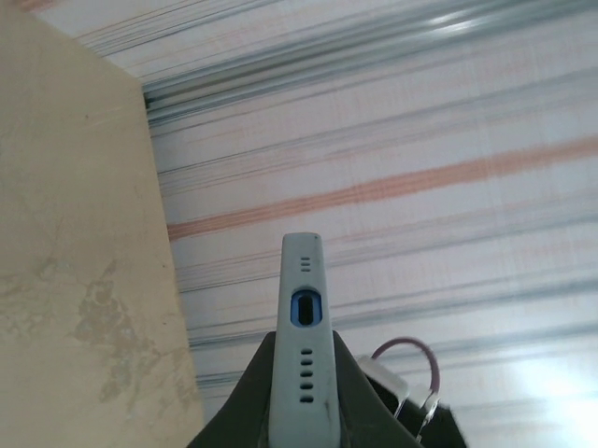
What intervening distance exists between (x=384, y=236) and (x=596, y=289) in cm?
35.4

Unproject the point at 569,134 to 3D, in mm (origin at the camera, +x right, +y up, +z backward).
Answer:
(455, 144, -597)

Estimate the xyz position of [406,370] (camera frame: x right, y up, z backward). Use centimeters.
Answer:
(20.0, -26.6, -64.8)

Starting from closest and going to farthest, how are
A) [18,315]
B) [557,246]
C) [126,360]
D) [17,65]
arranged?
[18,315]
[17,65]
[126,360]
[557,246]

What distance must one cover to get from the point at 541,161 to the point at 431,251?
9.23 inches

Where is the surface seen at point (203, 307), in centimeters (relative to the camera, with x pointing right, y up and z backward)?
(-17.9, -16.7, -70.6)

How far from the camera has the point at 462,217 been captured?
0.63 meters

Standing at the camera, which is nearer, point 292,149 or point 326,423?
point 326,423

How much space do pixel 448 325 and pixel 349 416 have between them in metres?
0.65

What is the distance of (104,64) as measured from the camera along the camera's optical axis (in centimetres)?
55.0

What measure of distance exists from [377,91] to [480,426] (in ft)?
2.01

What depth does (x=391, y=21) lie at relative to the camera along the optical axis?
598 millimetres

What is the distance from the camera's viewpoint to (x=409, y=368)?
0.65 metres

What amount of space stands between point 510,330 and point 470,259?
0.14m

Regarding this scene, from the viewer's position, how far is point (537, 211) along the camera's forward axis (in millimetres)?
607

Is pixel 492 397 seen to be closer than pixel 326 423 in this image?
No

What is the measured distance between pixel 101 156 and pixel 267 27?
1.032ft

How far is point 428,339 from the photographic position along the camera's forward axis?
2.101ft

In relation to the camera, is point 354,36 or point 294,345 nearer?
point 294,345

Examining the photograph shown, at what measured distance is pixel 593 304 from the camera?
0.60m

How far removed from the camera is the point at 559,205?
0.60 metres

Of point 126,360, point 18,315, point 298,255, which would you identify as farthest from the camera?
point 126,360

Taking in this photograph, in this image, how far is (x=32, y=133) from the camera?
1.310ft
